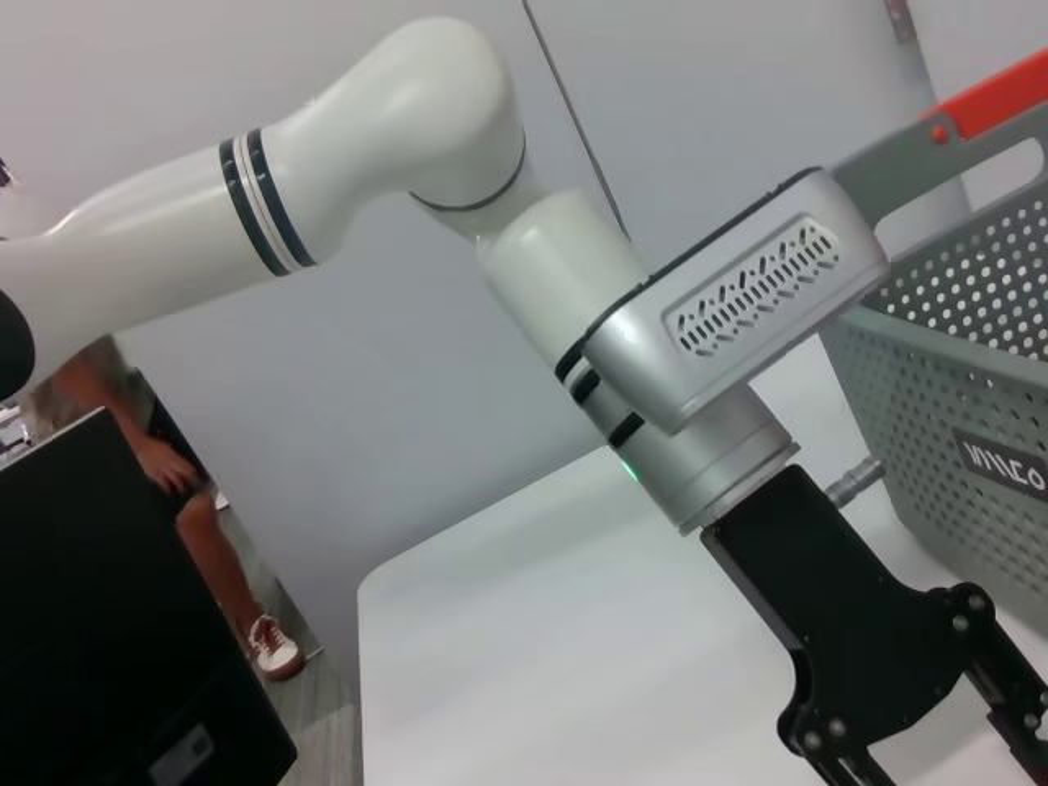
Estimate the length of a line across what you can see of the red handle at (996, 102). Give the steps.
Actual span ≈ 2.3 cm
Edges: (985, 81), (1006, 120)
Apparent span = √((1006 - 985)² + (120 - 81)²) = 44 px
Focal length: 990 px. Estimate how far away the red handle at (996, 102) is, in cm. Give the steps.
Depth = focal length · actual span / apparent span = 990 · 2.3 / 44 = 51.8 cm
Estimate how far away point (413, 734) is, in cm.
59.2
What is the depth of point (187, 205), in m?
0.40
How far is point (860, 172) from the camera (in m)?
0.52
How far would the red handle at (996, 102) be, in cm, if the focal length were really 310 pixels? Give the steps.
Depth = focal length · actual span / apparent span = 310 · 2.3 / 44 = 16.2 cm
